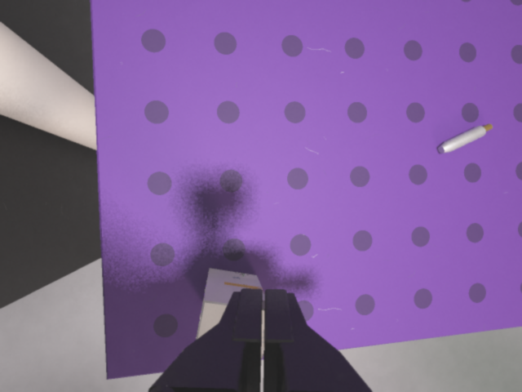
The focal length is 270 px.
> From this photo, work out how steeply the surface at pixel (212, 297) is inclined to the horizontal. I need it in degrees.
89°
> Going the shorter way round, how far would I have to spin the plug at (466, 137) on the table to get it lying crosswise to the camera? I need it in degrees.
24°
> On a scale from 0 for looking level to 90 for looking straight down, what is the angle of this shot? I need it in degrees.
82°
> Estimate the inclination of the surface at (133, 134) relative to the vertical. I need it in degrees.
90°
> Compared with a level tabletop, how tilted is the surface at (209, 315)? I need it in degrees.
0°
